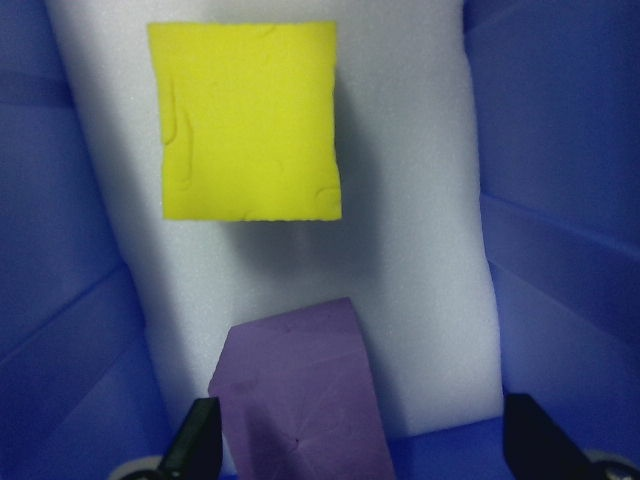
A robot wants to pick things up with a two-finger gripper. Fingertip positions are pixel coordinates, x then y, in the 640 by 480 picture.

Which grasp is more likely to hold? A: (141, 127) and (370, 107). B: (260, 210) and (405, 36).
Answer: A

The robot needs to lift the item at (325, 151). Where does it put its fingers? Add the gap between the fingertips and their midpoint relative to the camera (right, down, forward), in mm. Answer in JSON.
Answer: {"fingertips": [[152, 131], [358, 124]], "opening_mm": 77, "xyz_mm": [-25, -42, 174]}

